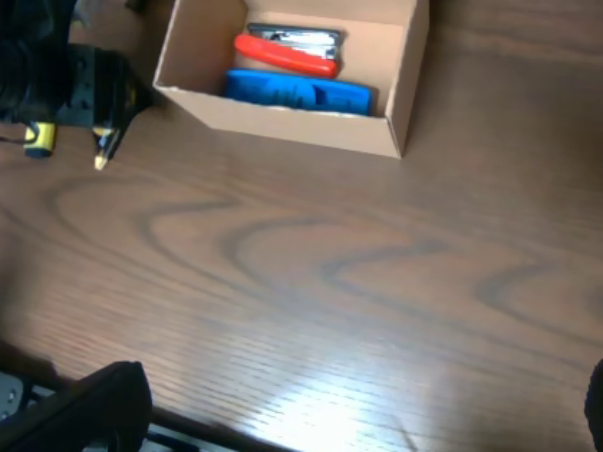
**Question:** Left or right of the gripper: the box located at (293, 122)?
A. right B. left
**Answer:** B

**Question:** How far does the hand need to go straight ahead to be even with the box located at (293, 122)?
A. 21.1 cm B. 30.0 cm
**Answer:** B

